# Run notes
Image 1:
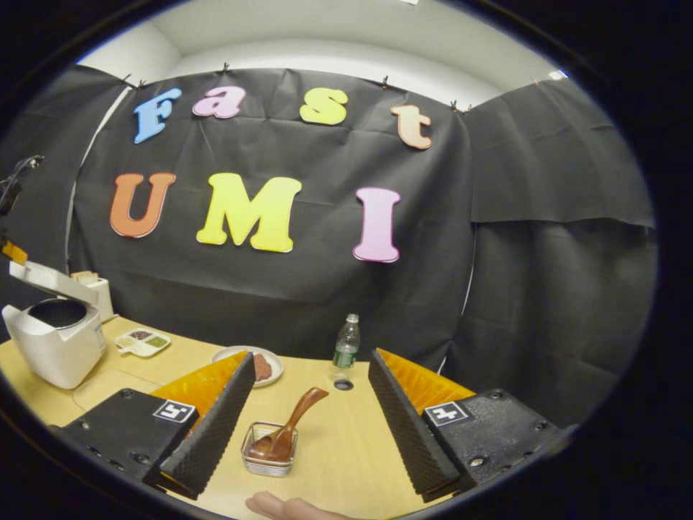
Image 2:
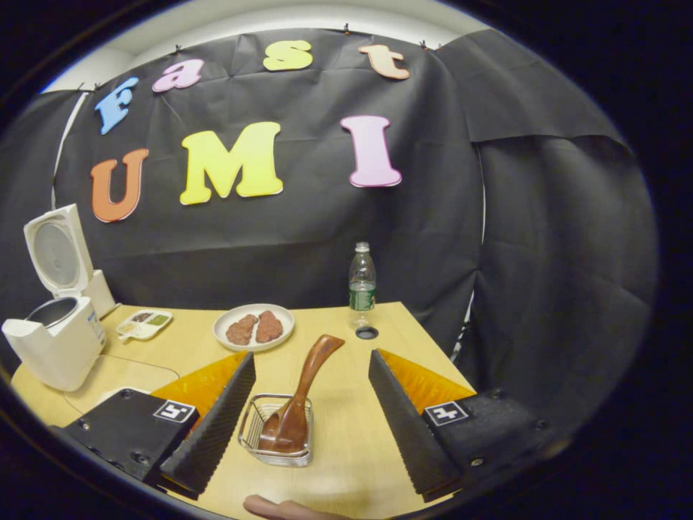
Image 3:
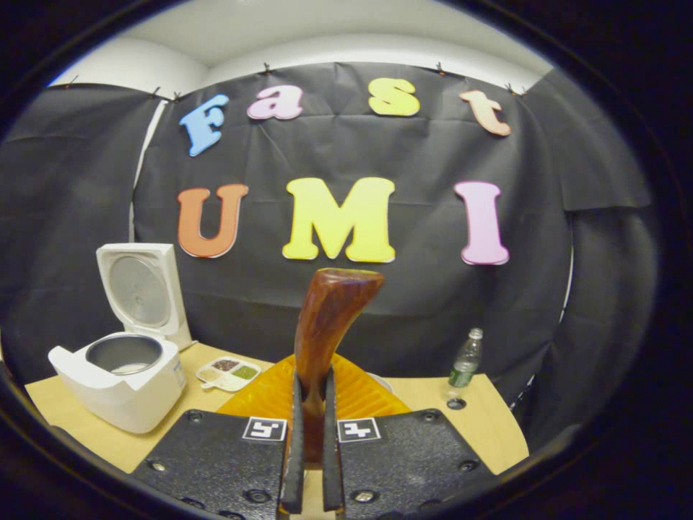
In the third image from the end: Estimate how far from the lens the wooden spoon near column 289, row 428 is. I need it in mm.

About 253 millimeters

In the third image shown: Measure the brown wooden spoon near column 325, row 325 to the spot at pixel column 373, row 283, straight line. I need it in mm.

About 32 millimeters

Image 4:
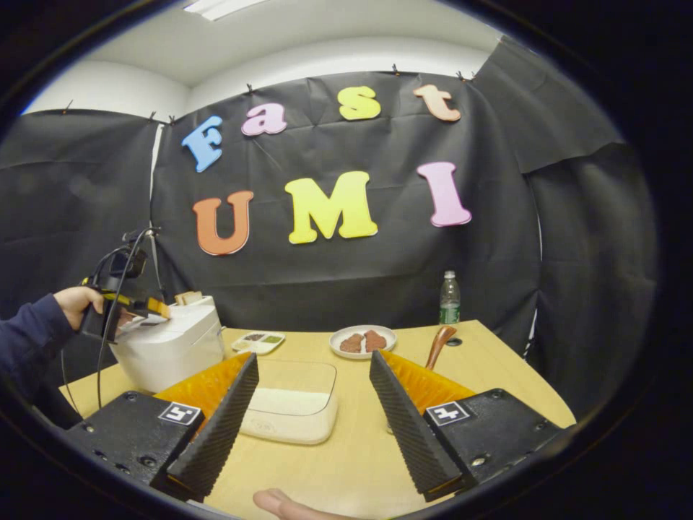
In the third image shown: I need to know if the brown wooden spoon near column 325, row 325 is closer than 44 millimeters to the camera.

Nope

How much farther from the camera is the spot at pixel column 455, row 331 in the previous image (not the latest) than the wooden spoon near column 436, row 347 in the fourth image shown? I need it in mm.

371 millimeters

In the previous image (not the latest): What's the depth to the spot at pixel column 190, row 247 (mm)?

About 763 millimeters

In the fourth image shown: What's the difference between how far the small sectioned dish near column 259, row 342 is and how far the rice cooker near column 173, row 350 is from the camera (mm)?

About 370 millimeters

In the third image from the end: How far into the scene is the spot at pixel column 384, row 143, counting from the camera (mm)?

About 735 millimeters

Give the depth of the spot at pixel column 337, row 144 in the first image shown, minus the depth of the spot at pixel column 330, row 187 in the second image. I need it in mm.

128 millimeters

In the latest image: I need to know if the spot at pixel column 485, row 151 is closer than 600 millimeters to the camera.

Nope

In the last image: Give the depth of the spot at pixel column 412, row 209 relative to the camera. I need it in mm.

About 917 millimeters

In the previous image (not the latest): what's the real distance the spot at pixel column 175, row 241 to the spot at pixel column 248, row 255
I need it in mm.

About 357 millimeters

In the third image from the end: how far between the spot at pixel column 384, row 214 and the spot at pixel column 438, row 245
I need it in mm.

About 263 millimeters

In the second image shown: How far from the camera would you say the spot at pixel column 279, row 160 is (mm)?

About 691 millimeters

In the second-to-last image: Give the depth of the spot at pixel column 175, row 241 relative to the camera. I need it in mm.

About 761 millimeters

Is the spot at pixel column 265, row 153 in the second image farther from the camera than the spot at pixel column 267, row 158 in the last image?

Nope

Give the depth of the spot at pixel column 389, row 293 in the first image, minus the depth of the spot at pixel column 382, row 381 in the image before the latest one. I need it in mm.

376 millimeters

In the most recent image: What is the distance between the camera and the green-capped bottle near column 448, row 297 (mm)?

About 637 millimeters

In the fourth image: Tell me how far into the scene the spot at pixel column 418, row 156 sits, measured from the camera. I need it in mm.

About 907 millimeters

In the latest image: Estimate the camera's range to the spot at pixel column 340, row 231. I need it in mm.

About 934 millimeters

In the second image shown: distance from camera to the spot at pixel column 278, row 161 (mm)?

About 690 millimeters

